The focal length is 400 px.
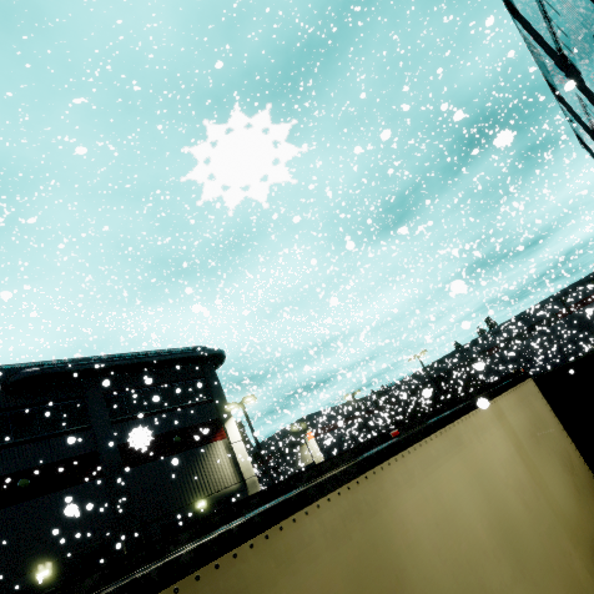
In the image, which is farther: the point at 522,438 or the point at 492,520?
the point at 522,438

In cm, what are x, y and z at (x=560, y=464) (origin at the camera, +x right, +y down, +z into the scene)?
(398, 254, 569)

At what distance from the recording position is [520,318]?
58200 mm

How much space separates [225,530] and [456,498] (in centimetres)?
253

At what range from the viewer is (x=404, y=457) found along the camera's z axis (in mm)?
3536

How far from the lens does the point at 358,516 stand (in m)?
2.82

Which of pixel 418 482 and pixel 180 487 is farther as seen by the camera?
pixel 180 487

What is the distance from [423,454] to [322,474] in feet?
4.46

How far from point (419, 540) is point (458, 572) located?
0.48 meters

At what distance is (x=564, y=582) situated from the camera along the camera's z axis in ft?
13.1

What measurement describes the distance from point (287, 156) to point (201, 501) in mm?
26463

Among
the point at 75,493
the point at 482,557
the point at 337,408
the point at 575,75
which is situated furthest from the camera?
the point at 337,408

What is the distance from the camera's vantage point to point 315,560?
2.40 meters

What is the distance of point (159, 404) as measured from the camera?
25239 millimetres

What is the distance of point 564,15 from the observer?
10.1 meters

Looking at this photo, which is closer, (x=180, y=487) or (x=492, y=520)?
(x=492, y=520)

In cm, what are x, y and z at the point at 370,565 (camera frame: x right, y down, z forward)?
(51, 189, 263)

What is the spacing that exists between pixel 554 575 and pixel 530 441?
1.88 meters

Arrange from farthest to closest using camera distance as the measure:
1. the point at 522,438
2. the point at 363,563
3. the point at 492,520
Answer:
the point at 522,438 > the point at 492,520 > the point at 363,563

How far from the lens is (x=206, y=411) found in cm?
2690

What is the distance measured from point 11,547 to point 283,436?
46853 millimetres

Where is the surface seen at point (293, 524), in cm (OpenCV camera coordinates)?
(-2, 148, 246)

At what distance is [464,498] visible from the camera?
3.74 m
